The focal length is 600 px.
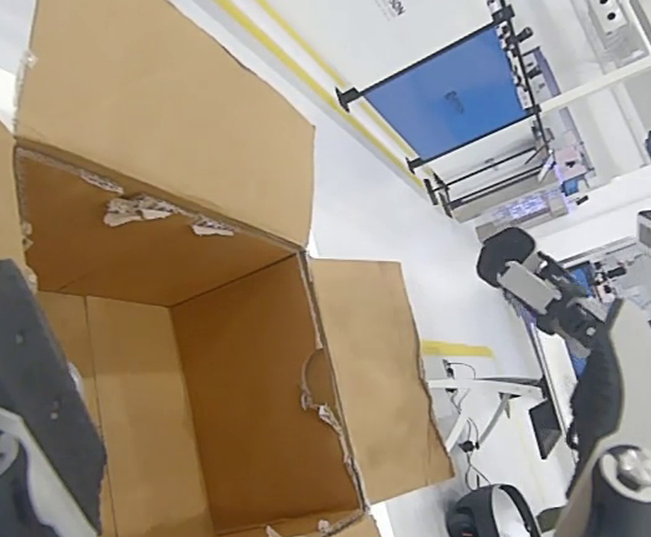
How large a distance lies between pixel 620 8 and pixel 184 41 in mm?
7383

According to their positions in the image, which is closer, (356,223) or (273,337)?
(273,337)

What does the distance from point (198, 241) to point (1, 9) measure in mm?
1302

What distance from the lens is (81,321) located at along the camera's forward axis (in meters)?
0.49

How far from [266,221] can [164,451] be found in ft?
0.74

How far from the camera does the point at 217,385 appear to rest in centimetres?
56.7

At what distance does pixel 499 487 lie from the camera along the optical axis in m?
2.77

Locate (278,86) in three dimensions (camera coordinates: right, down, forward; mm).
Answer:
(-233, -909, 2971)

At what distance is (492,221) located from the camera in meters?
6.27

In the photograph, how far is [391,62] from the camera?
3.46 m

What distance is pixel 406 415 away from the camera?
57.8 cm

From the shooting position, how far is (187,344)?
0.59 metres

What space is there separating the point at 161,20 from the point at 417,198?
4.54m

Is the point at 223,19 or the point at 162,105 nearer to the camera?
the point at 162,105

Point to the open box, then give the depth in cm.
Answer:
(210, 321), 58.0 cm

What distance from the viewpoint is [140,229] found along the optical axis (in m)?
0.41

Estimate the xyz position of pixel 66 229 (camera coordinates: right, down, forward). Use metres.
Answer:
(-0.169, -0.026, 0.385)

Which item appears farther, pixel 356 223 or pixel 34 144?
pixel 356 223
